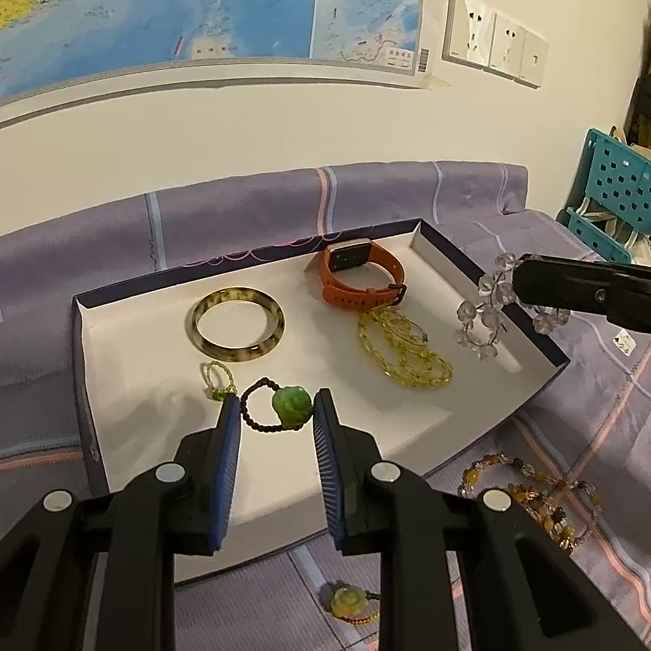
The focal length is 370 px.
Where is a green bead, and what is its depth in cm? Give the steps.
Position in the image: (291, 402)
Endpoints: (283, 387), (304, 424)
Size in the image = √((304 − 283)² + (424 − 387)²) = 43 px
Physical size ≈ 1.5 cm
Depth = focal length × physical size / size in the image = 370 × 1.5 / 43 = 12.9 cm
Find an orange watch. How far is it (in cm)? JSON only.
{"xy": [345, 255], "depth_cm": 29.1}
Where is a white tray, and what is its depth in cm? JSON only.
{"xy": [146, 400], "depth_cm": 20.6}
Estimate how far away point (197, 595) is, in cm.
13.2
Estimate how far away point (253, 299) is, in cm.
26.7
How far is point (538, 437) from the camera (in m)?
0.194
